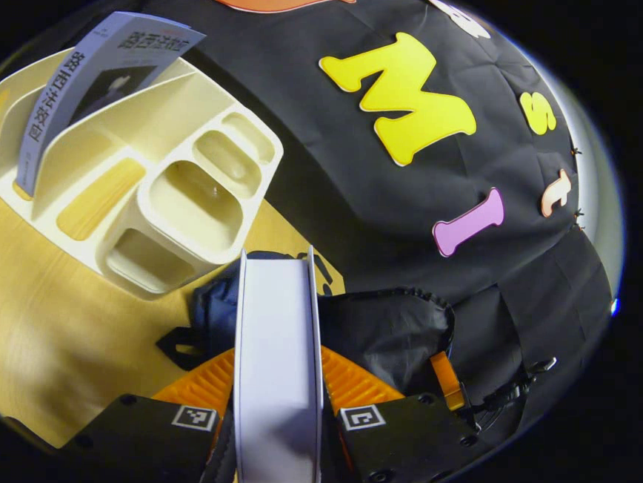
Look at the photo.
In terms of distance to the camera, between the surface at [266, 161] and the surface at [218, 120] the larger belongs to the surface at [266, 161].
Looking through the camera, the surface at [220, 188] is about 8.2 in away.
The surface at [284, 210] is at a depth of 24.3 in.
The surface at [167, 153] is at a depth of 10.7 in.
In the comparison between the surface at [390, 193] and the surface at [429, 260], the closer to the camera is the surface at [390, 193].
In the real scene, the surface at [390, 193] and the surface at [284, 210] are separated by 11.2 in, point to point.
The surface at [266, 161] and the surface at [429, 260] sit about 26.1 in from each other.
